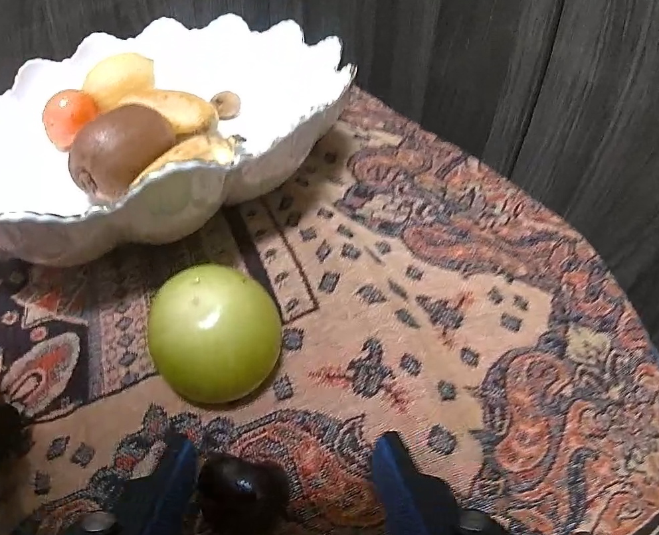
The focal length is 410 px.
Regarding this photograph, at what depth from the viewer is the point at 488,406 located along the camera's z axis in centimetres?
14.5

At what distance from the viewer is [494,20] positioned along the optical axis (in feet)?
0.887

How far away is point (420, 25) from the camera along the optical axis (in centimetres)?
34.1

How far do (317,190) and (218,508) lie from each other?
17.1cm

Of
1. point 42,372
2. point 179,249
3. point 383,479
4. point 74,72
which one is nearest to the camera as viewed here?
point 383,479

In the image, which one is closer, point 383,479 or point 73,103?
point 383,479

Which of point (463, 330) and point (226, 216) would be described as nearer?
point (463, 330)

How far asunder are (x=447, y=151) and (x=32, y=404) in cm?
28.1

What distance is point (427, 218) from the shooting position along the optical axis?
218 millimetres

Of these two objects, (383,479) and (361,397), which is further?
(361,397)

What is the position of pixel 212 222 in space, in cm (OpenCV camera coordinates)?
(-6.1, -2.5, 21.1)

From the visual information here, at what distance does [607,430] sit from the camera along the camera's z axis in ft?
0.456

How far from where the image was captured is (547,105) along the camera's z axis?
26.9 cm

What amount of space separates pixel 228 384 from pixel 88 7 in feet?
1.628

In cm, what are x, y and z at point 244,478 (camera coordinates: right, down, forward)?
(-2.3, 5.9, 10.3)

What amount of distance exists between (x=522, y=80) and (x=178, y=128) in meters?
0.255

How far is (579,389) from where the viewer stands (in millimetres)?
151

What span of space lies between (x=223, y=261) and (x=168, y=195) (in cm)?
6.2

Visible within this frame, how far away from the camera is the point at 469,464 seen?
5.02 inches

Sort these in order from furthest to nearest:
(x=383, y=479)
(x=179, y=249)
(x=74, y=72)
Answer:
(x=74, y=72), (x=179, y=249), (x=383, y=479)

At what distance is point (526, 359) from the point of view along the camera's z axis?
16.0cm

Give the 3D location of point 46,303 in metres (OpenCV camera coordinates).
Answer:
(-0.139, 0.013, 0.167)

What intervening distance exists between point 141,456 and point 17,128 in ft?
0.911
